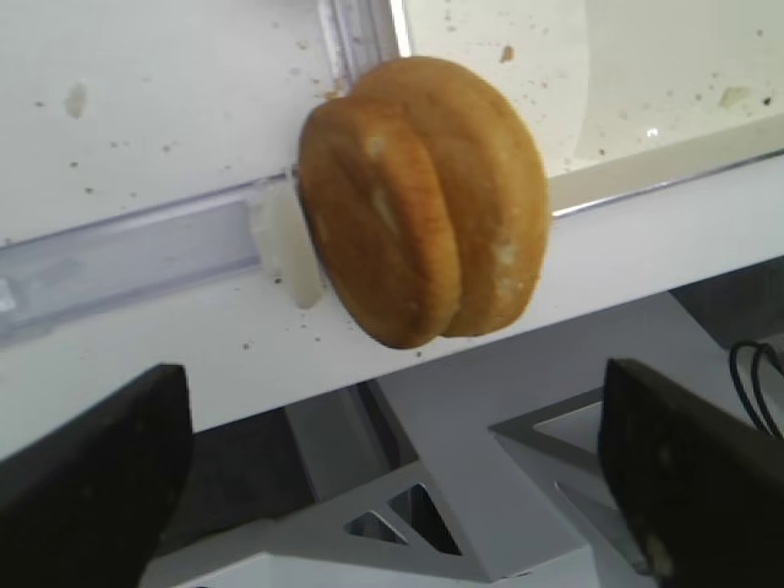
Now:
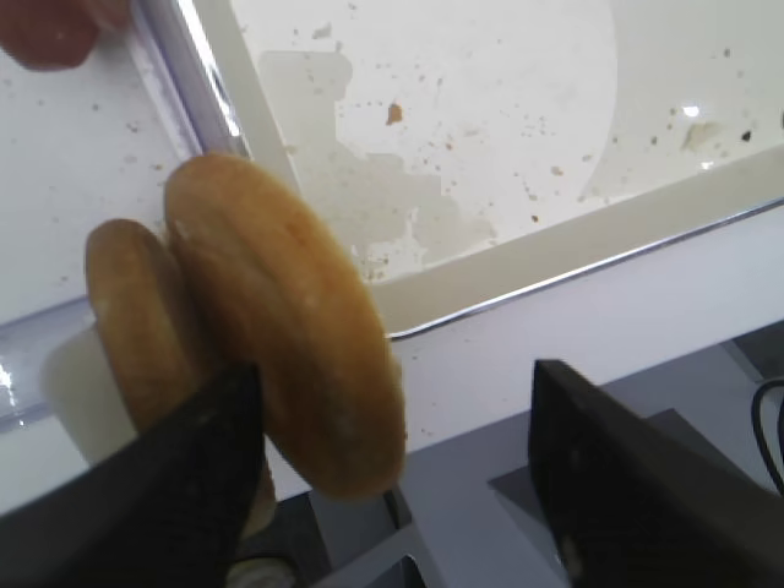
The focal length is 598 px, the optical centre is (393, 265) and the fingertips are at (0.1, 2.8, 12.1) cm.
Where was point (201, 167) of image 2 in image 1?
[404, 63]
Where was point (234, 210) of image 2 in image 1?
[449, 87]
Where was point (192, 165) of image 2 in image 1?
[395, 63]
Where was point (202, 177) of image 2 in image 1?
[408, 69]
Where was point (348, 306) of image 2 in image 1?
[529, 162]
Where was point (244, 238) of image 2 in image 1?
[453, 110]
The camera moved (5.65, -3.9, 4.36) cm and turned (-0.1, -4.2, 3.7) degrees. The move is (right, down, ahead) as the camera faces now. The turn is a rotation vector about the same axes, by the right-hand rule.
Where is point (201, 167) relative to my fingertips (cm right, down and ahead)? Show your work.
Match in image 1: (404, 63)
Lens distortion: small
Without the rotation = (404, 63) rotated by (0.1, 4.2, -3.7) degrees = (435, 59)
Disparity in x = 435 - 201 = 234 px
Pixels from centre = 435 - 393 = 42 px
Depth = (focal length · move right - pixels from centre · move ahead) / disparity = (598 · 5.65 - 42 · 4.36) / 234 = (3378.7 - 183.12) / 234 = 3195.58 / 234 = 13.7 cm
Right of the camera = (x - centre x) · depth / focal length = (201 - 393) · 13.7 / 598 = -4.4 cm
Down from the camera = (y - centre y) · depth / focal length = (167 - 265) · 13.7 / 598 = -2.2 cm
Offset = (right, down, depth) - fingertips = (-4.4, -2.2, 13.7) - (0.1, 2.8, 12.1) = (-4.5, -5.0, 1.6) cm
Would the fingertips close on that exact spot? no
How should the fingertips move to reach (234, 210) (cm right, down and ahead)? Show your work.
Match in image 1: (449, 87)
Lens distortion: small
Without the rotation = (449, 87) rotated by (0.1, 4.2, -3.7) degrees = (482, 80)
Disparity in x = 482 - 234 = 248 px
Pixels from centre = 482 - 393 = 89 px
Depth = (focal length · move right - pixels from centre · move ahead) / disparity = (598 · 5.65 - 89 · 4.36) / 248 = (3378.7 - 388.04) / 248 = 2990.66 / 248 = 12.1 cm
Right of the camera = (x - centre x) · depth / focal length = (234 - 393) · 12.1 / 598 = -3.2 cm
Down from the camera = (y - centre y) · depth / focal length = (210 - 265) · 12.1 / 598 = -1.1 cm
Offset = (right, down, depth) - fingertips = (-3.2, -1.1, 12.1) - (0.1, 2.8, 12.1) = (-3.3, -3.9, 0.0) cm
Would the fingertips close on that exact spot? no
